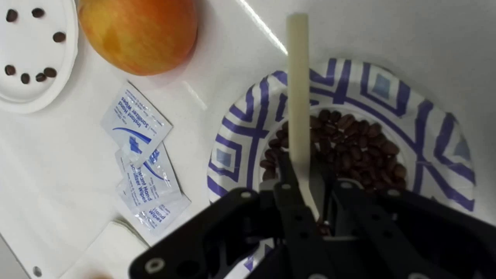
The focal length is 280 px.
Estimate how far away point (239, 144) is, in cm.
19.2
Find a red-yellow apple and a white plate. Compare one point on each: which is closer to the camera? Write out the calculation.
Red-yellow apple: pixel (140, 31), depth ≈ 17.1 cm
White plate: pixel (31, 51), depth ≈ 27.3 cm
Compare the depths: 17.1 < 27.3
Closer to the camera: red-yellow apple
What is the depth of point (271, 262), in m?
0.087
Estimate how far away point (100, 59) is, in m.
0.251
